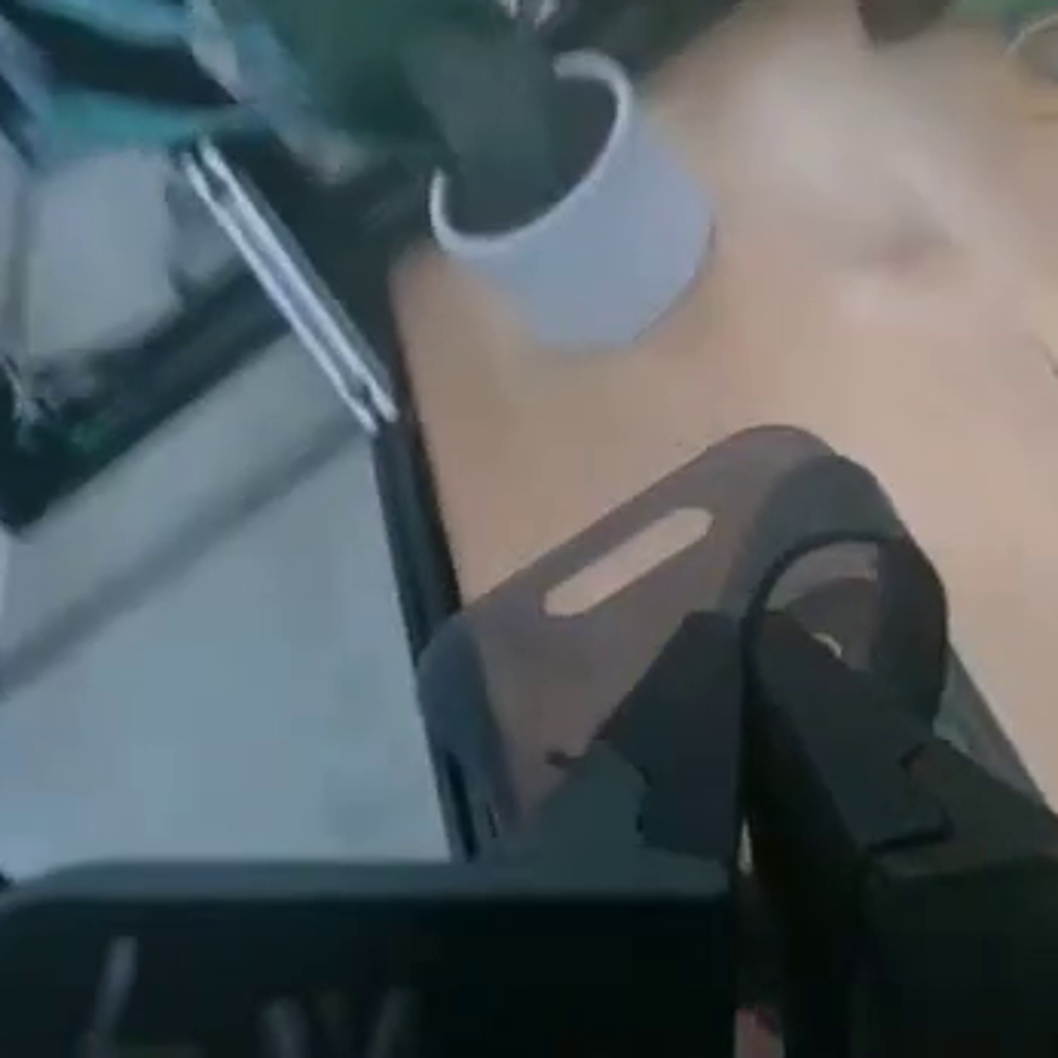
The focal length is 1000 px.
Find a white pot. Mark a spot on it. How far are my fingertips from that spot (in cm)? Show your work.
Where the fingertips would meet: pixel (723, 672), depth ≈ 10.9 cm
White pot: pixel (594, 267), depth ≈ 38.7 cm
Ahead = object depth − fingertip depth = 38.7 − 10.9 = 27.8 cm
Right of the fingertips ≈ -2.3 cm
Down from the fingertips ≈ -11.0 cm
Straight-line distance = √(ahead² + right² + down²) = √(27.8² + (-2.3)² + (-11.0)²) = 30.0 cm
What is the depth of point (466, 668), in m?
0.288
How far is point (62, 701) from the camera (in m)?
1.774
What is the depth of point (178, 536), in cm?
179.9
